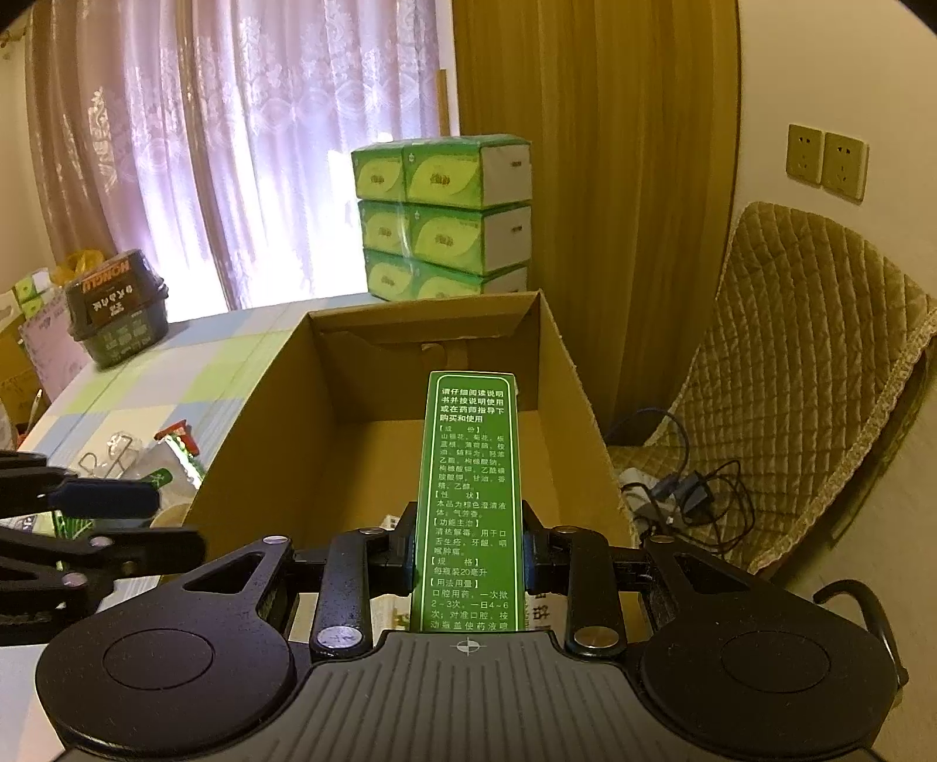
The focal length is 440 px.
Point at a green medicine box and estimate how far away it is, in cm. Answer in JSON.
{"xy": [470, 499], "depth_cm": 11.1}
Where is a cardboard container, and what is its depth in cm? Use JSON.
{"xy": [258, 434], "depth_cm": 27.3}
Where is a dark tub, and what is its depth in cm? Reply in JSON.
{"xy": [115, 308], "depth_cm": 55.0}
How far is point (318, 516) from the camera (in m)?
0.34
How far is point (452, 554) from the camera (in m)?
0.10
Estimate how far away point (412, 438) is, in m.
0.41
